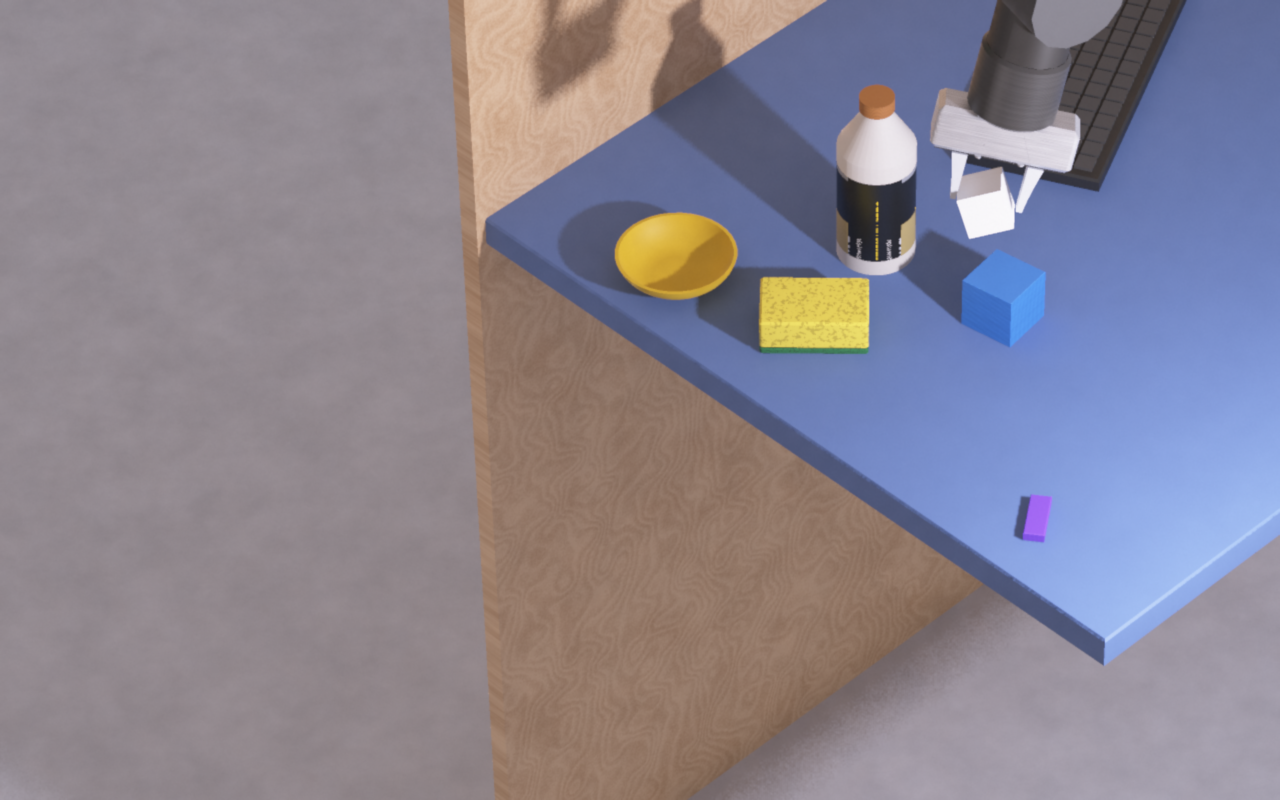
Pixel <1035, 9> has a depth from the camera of 14.1 feet.
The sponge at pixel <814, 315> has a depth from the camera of 15.4 feet.
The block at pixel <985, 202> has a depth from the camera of 14.6 feet.
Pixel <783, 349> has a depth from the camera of 15.4 feet.
